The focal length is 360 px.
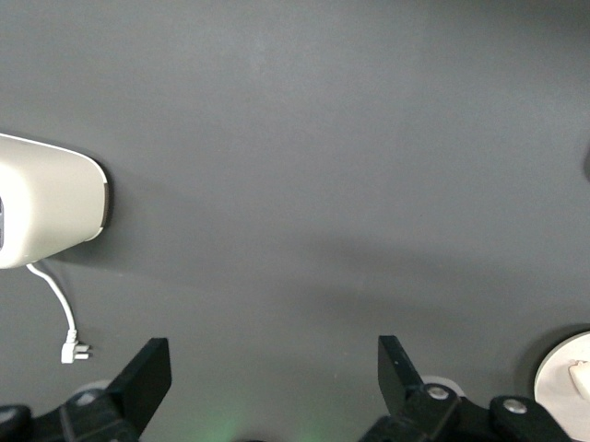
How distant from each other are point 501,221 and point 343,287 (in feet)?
0.817

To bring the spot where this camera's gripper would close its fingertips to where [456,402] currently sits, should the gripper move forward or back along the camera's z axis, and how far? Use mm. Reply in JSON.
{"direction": "back", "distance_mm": 63}

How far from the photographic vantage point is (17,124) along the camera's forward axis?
531mm

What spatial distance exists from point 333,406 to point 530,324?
0.343m

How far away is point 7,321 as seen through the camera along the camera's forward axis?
2.017 feet

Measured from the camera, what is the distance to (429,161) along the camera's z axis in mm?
501

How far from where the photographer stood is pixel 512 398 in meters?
0.100

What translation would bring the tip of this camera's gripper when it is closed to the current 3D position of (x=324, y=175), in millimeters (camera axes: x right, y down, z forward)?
(48, -134, 352)

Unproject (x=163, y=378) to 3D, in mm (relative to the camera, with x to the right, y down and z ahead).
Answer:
(-55, 63, 146)

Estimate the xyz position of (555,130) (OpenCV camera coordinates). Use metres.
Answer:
(0.349, -0.128, 0.479)

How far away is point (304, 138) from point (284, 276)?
0.212m

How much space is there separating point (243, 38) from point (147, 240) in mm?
332

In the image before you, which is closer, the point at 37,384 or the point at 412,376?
the point at 412,376

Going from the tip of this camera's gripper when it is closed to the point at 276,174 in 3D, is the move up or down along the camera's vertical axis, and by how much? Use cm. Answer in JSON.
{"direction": "up", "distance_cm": 13.6}

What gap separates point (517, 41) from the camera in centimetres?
45.7

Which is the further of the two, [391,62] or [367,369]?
[367,369]

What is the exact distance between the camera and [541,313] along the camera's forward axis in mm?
543

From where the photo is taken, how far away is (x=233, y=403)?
2.038ft

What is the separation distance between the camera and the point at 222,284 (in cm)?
56.9

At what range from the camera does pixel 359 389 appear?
595 millimetres

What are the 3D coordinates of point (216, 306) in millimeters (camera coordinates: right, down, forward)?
(-132, 132, 578)

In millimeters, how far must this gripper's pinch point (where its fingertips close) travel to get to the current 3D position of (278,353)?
452

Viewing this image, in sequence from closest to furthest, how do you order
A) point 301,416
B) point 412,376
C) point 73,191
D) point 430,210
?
1. point 412,376
2. point 73,191
3. point 430,210
4. point 301,416

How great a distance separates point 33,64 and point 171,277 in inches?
14.42

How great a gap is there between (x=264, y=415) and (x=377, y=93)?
1.829ft

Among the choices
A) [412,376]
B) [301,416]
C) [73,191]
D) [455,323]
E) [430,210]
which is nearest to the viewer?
[412,376]
